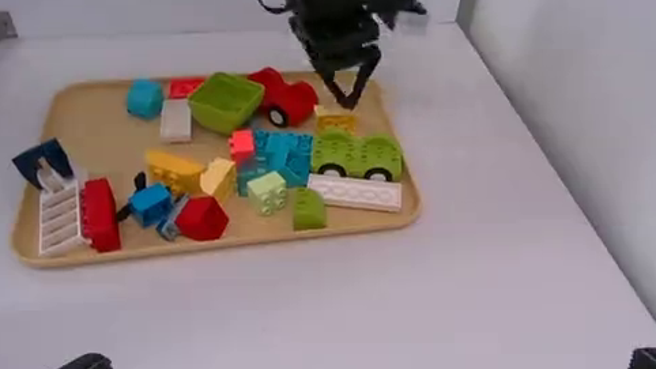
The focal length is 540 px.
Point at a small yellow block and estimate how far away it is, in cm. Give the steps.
Position in the image: (221, 176)
Edges: (205, 169), (235, 188)
Apparent span = √((235 - 205)² + (188 - 169)²) = 36 px
Real span ≈ 3.4 cm
Depth = focal length × real span / apparent span = 540 × 3.4 / 36 = 51.0 cm
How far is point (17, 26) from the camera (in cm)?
68.2
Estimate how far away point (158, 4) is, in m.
0.708
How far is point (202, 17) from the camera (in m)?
0.734
